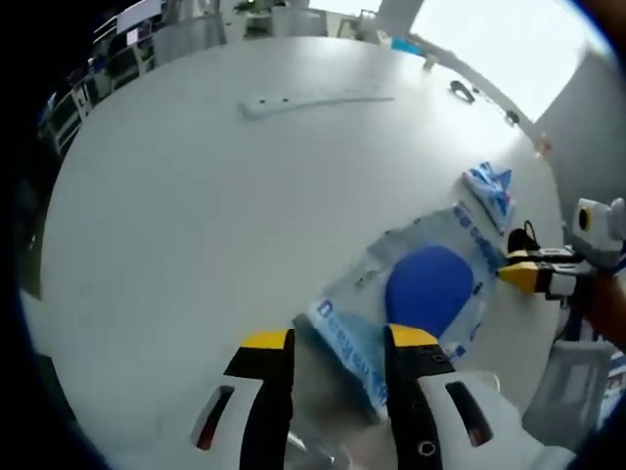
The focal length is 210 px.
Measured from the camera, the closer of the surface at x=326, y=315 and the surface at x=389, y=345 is the surface at x=389, y=345.
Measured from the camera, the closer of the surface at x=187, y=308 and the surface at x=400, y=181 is the surface at x=187, y=308.
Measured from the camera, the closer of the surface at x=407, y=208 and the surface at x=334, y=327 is the surface at x=334, y=327.
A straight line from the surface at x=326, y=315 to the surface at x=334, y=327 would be 0.4 in long.
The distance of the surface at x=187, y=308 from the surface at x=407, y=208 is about 8.6 in.
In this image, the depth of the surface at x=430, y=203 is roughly 8.5 in.
